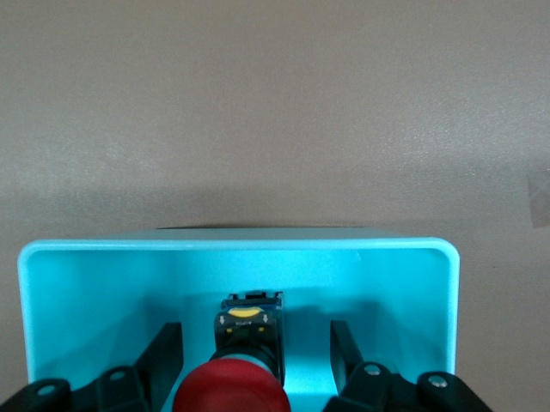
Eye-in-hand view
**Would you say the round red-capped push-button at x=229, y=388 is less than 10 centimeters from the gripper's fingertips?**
Yes.

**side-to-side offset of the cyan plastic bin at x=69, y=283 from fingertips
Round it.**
Left 7 centimeters.

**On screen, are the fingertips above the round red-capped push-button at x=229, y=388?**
Yes.

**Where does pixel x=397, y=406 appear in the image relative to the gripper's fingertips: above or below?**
Below.

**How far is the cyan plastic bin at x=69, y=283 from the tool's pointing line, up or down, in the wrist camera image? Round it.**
Up 4 centimeters.

